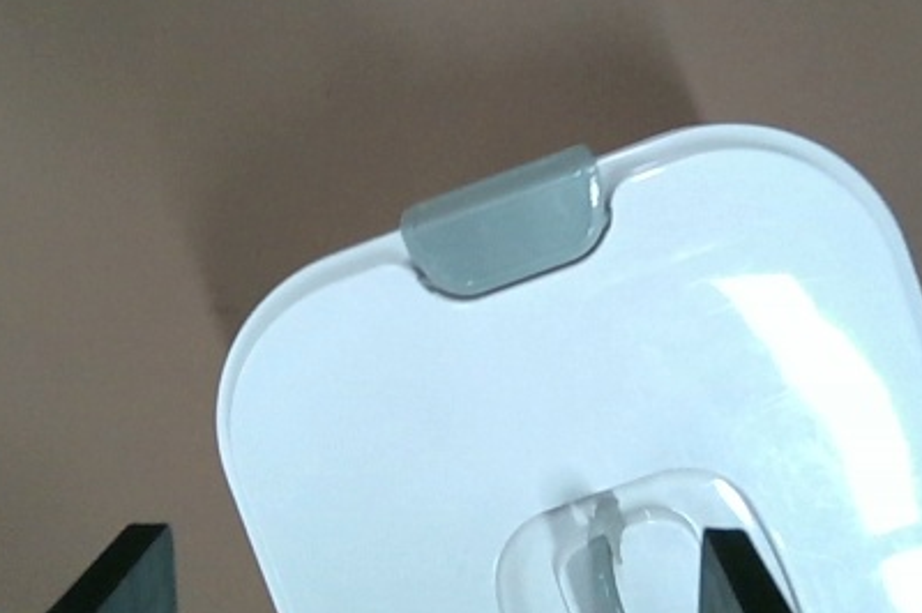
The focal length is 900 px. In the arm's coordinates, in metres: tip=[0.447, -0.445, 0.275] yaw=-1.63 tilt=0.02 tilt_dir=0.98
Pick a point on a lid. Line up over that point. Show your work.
Lid: pixel (418, 436)
Going straight down, the gripper lands at: (468, 401)
Gap right in the image ≈ -0.016 m
Gap up in the image ≈ -0.012 m
Image right, in the arm's axes = (cos(yaw), sin(yaw)) = (cos(-1.63), sin(-1.63)) = (-0.059, -0.998)
Image up, in the arm's axes = (-sin(yaw), cos(yaw)) = (0.998, -0.059)
Move = gap right × image right + gap up × image up = -0.016 × (-0.059, -0.998) + (-0.012) × (0.998, -0.059) = (-0.011, 0.017) m
New position = tip + move = (0.447, -0.445) + (-0.011, 0.017) = (0.436, -0.428) m
Distance to move = √((-0.011)² + 0.017²) = 0.02025 m
Lined up already (within 0.02 m)? 0.02025 ≥ 0.02, so no
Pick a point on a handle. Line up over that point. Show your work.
Handle: pixel (614, 598)
Going straight down, the gripper lands at: (468, 401)
Gap right in the image ≈ 0.047 m
Gap up in the image ≈ -0.067 m
Image right, in the arm's axes = (cos(yaw), sin(yaw)) = (cos(-1.63), sin(-1.63)) = (-0.059, -0.998)
Image up, in the arm's axes = (-sin(yaw), cos(yaw)) = (0.998, -0.059)
Move = gap right × image right + gap up × image up = 0.047 × (-0.059, -0.998) + (-0.067) × (0.998, -0.059) = (-0.070, -0.043) m
New position = tip + move = (0.447, -0.445) + (-0.070, -0.043) = (0.377, -0.488) m
Distance to move = √((-0.070)² + (-0.043)²) = 0.082 m
Lined up already (within 0.02 m)? 0.082 ≥ 0.02, so no
